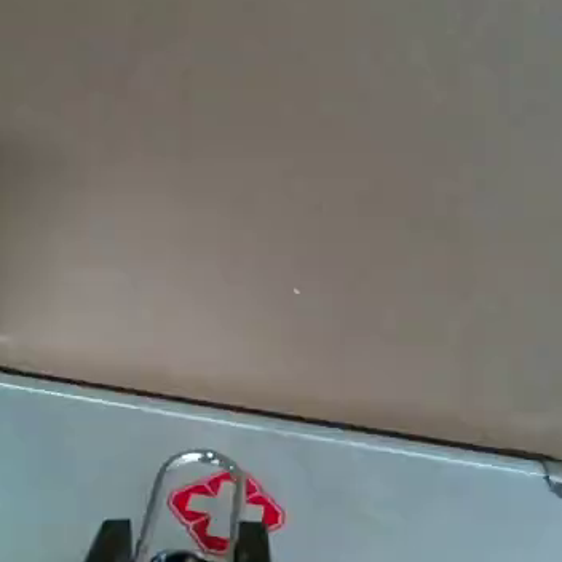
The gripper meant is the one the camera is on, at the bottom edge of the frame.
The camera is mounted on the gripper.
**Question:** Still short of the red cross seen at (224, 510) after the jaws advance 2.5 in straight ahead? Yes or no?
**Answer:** no

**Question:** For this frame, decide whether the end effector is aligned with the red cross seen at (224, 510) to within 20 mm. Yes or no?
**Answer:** yes

